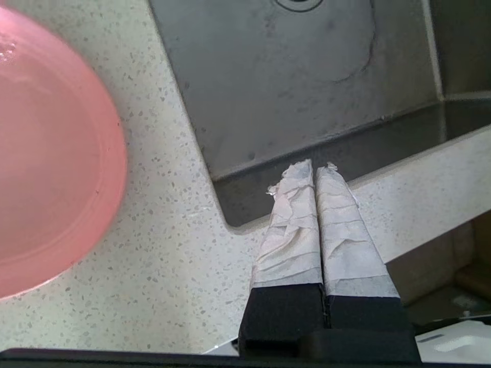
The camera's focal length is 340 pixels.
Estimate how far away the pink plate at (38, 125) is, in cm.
22.6
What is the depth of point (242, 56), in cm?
51.0
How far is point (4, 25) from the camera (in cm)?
21.1
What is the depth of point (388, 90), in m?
0.60
